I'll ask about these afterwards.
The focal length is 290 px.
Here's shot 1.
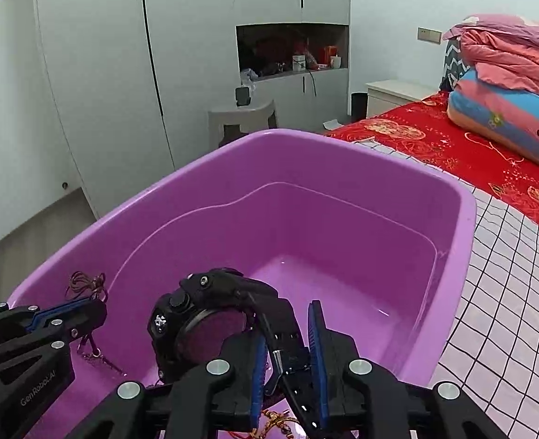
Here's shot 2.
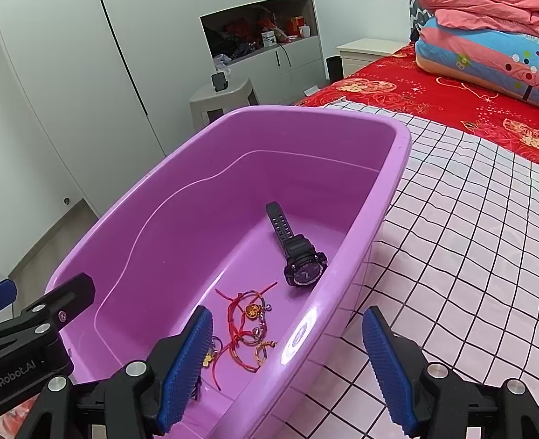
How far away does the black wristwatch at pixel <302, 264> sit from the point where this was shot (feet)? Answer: 1 foot
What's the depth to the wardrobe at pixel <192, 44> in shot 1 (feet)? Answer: 4 feet
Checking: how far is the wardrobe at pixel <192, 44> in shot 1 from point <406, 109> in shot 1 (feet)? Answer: 4 feet
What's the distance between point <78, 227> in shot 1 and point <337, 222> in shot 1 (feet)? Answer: 5 feet
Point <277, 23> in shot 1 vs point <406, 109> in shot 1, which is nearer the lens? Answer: point <406, 109> in shot 1
